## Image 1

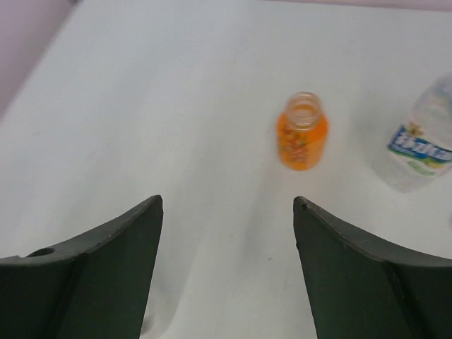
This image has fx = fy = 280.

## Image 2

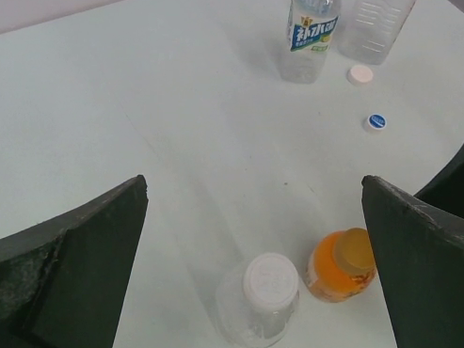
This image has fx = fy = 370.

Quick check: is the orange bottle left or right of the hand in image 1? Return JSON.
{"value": "right"}
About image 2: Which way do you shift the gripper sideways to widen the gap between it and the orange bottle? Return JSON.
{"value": "left"}
